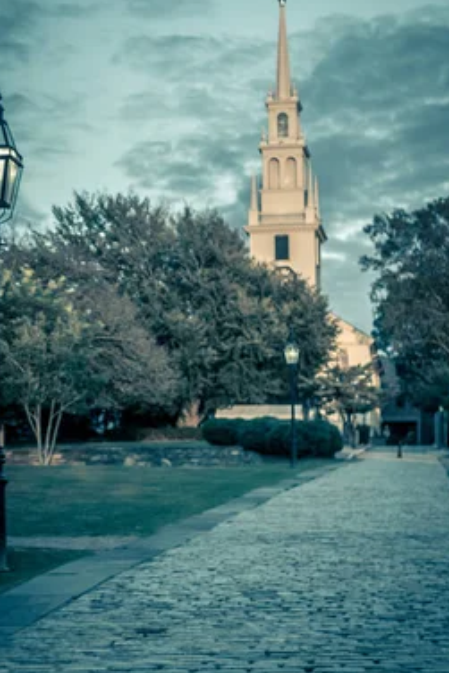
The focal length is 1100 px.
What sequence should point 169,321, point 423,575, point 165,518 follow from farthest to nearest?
point 169,321 > point 165,518 > point 423,575

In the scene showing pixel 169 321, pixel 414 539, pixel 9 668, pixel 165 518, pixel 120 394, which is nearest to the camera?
pixel 9 668

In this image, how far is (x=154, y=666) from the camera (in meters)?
6.60

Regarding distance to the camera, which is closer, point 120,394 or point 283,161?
point 120,394

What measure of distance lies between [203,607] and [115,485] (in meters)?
15.4

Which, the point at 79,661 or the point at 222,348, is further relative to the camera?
the point at 222,348

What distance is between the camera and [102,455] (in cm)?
3860

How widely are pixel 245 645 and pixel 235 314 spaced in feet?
150

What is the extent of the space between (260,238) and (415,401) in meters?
16.1

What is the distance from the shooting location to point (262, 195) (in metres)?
75.1

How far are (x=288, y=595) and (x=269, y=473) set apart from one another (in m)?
21.5

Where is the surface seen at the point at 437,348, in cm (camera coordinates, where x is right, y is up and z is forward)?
(1438, -78, 7426)

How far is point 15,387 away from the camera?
33.5m

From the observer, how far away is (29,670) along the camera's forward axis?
652 cm

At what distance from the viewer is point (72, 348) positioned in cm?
3474

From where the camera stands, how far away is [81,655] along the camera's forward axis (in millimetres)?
6901

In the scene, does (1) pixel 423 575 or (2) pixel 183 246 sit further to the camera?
(2) pixel 183 246

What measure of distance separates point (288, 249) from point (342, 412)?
53.9 feet

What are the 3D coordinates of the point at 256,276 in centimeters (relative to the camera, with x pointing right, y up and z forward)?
(162, 302, 5529)

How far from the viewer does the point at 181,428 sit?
5340 cm

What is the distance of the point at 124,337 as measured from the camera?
4244 cm

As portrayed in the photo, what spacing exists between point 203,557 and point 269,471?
19971 mm

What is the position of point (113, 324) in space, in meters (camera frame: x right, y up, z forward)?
(-4.29, 0.45, 42.40)
